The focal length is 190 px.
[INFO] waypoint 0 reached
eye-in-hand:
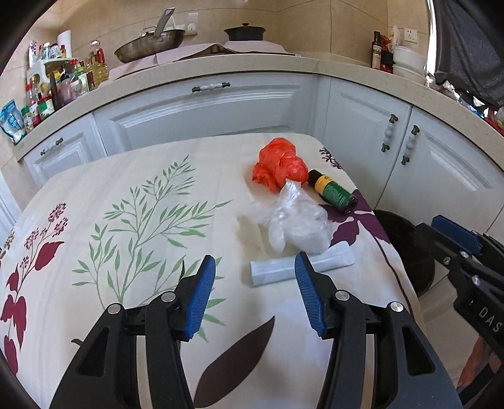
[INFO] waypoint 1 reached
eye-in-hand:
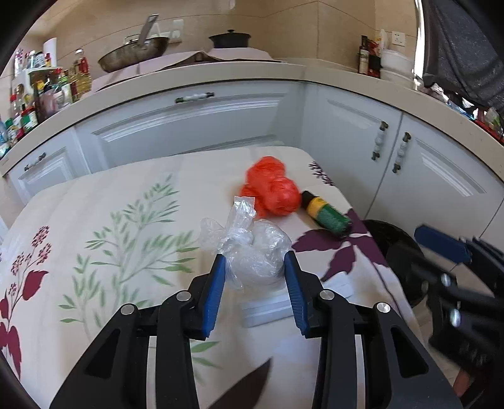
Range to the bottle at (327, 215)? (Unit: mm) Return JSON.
{"value_mm": 187}
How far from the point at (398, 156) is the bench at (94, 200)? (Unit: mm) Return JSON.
{"value_mm": 652}
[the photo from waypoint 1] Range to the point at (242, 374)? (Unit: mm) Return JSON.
{"value_mm": 97}
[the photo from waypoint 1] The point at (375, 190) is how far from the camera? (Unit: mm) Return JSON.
{"value_mm": 505}
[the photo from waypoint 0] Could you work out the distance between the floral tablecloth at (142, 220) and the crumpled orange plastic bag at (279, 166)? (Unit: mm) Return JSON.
{"value_mm": 168}
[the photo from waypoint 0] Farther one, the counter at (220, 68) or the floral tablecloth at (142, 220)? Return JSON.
{"value": "counter"}
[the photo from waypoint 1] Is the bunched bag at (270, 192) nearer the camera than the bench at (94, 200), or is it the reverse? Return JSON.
{"value": "bunched bag"}
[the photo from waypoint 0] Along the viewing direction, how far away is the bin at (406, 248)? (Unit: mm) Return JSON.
{"value_mm": 418}
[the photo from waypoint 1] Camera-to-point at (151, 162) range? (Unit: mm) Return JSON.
{"value_mm": 320}
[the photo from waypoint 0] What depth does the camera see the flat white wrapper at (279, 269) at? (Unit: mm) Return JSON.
{"value_mm": 148}
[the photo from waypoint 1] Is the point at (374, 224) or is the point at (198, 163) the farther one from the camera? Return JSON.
{"value": "point at (374, 224)"}
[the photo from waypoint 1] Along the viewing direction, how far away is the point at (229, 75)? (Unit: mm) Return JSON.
{"value_mm": 463}
